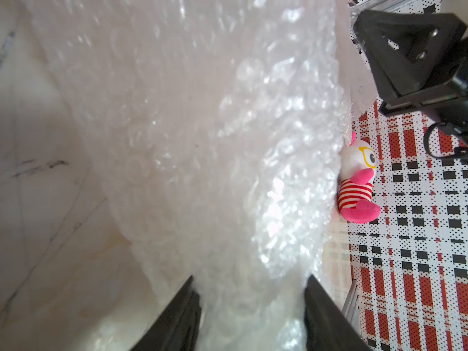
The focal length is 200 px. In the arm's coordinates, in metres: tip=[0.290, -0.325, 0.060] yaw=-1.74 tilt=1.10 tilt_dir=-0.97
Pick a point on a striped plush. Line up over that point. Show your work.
Striped plush: pixel (357, 179)
Going straight down, the gripper lands at: (186, 270)
Offset right in the image ≈ 0.404 m
Offset up in the image ≈ 0.105 m
Image right, in the arm's axes = (cos(yaw), sin(yaw)) = (cos(-1.74), sin(-1.74)) = (-0.168, -0.986)
Image up, in the arm's axes = (-sin(yaw), cos(yaw)) = (0.986, -0.168)
Move = offset right × image right + offset up × image up = 0.404 × (-0.168, -0.986) + 0.105 × (0.986, -0.168) = (0.036, -0.416) m
New position = tip + move = (0.290, -0.325) + (0.036, -0.416) = (0.326, -0.741) m
Length of the move = √(0.036² + (-0.416)²) = 0.418 m
Lined up before moving (within 0.02 m)? 0.418 ≥ 0.02, so no
